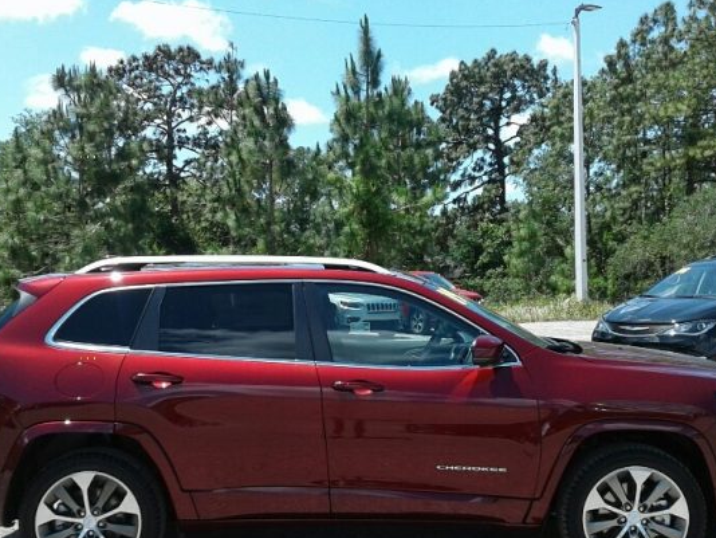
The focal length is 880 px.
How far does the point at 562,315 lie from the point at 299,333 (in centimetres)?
1909

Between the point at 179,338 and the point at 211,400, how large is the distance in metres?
0.40

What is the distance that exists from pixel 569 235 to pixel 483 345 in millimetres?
46954

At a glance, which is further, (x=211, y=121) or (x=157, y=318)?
(x=211, y=121)

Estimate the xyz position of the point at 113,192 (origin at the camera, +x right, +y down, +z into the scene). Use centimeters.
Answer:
(-980, -306, 3526)

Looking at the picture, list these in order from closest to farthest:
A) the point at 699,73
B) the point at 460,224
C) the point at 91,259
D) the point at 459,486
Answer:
the point at 459,486
the point at 91,259
the point at 699,73
the point at 460,224

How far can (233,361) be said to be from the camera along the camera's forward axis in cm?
446

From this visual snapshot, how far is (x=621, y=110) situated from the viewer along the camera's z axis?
4904cm

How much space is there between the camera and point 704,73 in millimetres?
43391

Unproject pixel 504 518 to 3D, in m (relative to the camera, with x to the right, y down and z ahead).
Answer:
(0.73, 1.25, 4.39)

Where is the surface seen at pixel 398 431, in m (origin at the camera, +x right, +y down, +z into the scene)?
(0.20, 0.80, 4.34)

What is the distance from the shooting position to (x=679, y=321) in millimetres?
9692

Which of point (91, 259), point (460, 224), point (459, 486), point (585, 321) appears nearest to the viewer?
point (459, 486)

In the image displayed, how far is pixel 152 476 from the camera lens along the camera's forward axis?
4384mm

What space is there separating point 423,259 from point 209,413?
33.9 meters

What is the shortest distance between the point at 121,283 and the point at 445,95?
2476 inches

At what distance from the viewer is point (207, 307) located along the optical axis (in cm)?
460

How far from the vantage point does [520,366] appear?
14.6 feet

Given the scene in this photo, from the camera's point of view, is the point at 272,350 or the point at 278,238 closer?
the point at 272,350

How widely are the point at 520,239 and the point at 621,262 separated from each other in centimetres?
596

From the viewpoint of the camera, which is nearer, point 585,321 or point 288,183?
point 585,321

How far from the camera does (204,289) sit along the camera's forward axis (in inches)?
183

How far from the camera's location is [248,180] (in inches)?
1391
